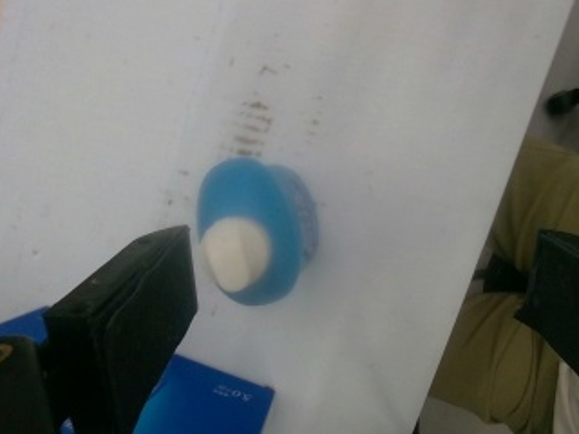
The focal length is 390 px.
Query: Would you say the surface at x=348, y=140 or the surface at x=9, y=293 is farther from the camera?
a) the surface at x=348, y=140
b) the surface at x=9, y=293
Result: b) the surface at x=9, y=293
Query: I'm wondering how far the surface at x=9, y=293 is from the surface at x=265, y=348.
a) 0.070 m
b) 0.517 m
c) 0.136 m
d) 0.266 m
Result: d) 0.266 m
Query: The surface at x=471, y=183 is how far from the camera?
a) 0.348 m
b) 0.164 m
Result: a) 0.348 m
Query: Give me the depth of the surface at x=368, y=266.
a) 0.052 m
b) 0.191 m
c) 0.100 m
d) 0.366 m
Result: d) 0.366 m
